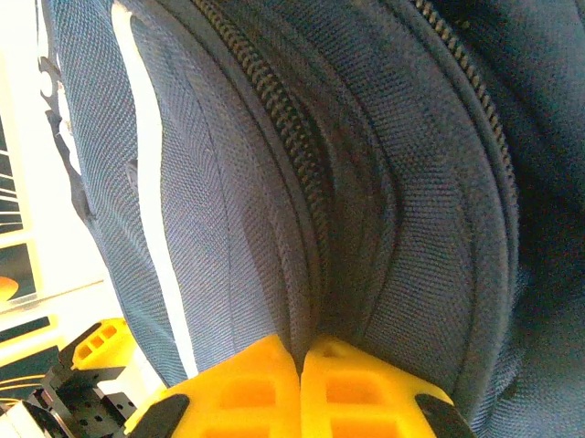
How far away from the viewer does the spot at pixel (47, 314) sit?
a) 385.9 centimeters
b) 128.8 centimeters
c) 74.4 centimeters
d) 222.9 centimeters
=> c)
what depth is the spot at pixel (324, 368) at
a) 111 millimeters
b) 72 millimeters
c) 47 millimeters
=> b)
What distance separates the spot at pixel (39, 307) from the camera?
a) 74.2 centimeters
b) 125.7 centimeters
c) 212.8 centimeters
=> a)
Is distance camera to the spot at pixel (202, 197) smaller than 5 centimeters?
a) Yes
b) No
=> b)
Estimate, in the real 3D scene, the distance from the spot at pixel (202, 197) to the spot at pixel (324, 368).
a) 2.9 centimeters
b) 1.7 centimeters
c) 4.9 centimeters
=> c)
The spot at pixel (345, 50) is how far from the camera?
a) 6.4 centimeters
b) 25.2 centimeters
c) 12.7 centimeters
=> a)
